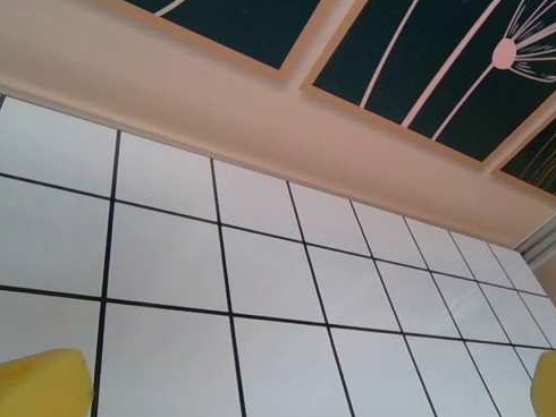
Input: Quick sanity check: the spot at pixel 305,10 more than 200 millimetres out from the camera? Yes or no?
Output: Yes.
Input: Would the spot at pixel 399,260 be more than 1000 millimetres from the camera in this shot? Yes or no?
Output: No.
Input: What's the distance from my viewpoint to the spot at pixel 222,167 (mm)? Don't use digits.
Output: Five hundred five millimetres.
Input: What's the depth to the spot at pixel 319,190 (mm)? Don't use digits.
Output: Six hundred three millimetres.
Input: Distance, the spot at pixel 429,366 to the spot at pixel 305,10 (mm)? Don't use digits.
Output: Three hundred eighty millimetres.
Input: How much distance separates the camera from the spot at pixel 363,341 (mm)? Don't use digits.
Output: Four hundred twenty-nine millimetres.
Input: Give the depth of the spot at pixel 272,69 relative to the camera. Give it in mm. Don't use digits.
Output: Four hundred eighty millimetres.
Input: How long would a straight line from the spot at pixel 272,69 to the spot at pixel 319,190 be (mm)? Don't use digits.
Output: One hundred eighty-five millimetres.
